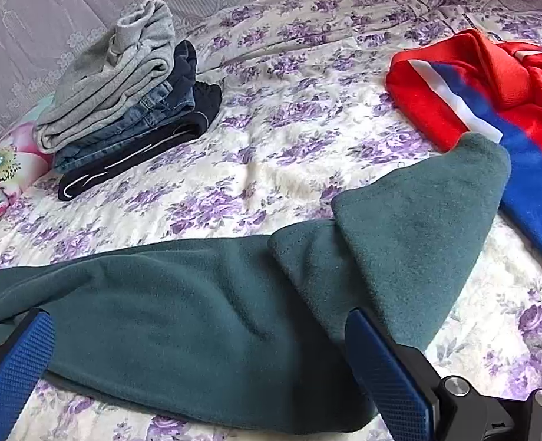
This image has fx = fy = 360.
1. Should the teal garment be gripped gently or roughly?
Gently
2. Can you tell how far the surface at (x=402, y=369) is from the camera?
The surface at (x=402, y=369) sits about 8.3 cm away.
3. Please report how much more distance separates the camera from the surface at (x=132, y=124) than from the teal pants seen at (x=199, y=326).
Close to 27.2 cm.
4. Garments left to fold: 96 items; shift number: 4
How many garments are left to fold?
There are 96 items left to fold.
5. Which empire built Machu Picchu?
The Inca Empire built Machu Picchu.
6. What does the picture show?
A gripper with blue pads is over a dark teal garment on a floral sheet, with a stack of folded clothes and a red, white and blue garment nearby.
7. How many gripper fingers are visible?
Two gripper fingers are visible.
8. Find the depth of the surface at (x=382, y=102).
Close to 33.7 cm.
